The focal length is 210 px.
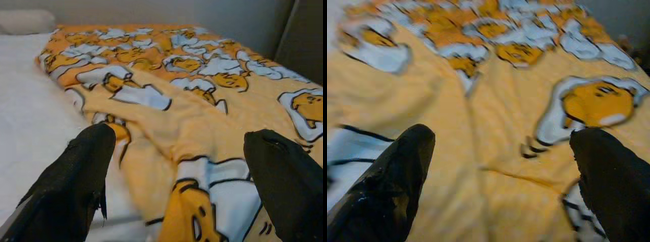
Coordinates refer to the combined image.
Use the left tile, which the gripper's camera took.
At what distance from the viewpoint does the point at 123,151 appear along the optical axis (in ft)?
1.090

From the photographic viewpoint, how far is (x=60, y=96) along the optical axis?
22.00 inches

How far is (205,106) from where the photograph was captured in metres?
0.485

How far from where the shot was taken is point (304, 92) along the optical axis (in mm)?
577

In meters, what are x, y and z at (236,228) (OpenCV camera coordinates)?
(0.097, 0.140, 0.273)

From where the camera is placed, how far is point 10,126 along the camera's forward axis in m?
0.452

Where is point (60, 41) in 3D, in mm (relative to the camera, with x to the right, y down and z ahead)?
(-472, -377, 950)

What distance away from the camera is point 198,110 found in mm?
461

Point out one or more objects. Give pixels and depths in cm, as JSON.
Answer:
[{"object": "yellow blanket", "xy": [202, 126], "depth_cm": 41.3}]

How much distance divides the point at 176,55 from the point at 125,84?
407 mm

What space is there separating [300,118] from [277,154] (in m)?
0.484

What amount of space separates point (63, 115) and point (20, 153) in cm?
12.8

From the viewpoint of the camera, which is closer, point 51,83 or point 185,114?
point 185,114

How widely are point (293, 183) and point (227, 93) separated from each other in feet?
1.693

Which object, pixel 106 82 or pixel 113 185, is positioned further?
pixel 106 82

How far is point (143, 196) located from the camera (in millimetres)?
297

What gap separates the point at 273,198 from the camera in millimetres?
78

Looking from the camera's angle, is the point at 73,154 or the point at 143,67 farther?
the point at 143,67
